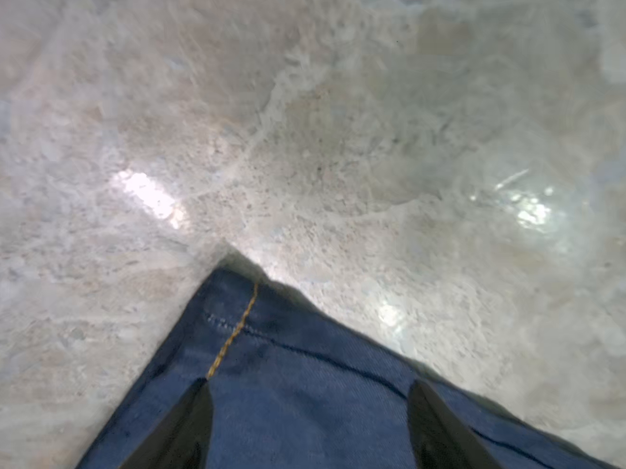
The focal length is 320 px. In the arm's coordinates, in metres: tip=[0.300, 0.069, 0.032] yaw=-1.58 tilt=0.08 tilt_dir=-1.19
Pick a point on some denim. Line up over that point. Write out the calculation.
Denim: pixel (310, 387)
Where the gripper would land: (305, 328)
Offset right in the picture ~ 0.002 m
Offset up in the picture ~ -0.031 m
Picture right, in the arm's axes = (cos(yaw), sin(yaw)) = (cos(-1.58), sin(-1.58)) = (-0.009, -1.000)
Picture up, in the arm's axes = (-sin(yaw), cos(yaw)) = (1.000, -0.009)
Move = offset right * picture right + offset up * picture up = 0.002 * (-0.009, -1.000) + (-0.031) * (1.000, -0.009) = (-0.031, -0.002) m
Goal = tip + move = (0.300, 0.069) + (-0.031, -0.002) = (0.269, 0.067) m
Distance to move = sqrt((-0.031)**2 + (-0.002)**2) = 0.031 m
Lined up before moving (within 0.02 m)? 0.031 >= 0.02, so no
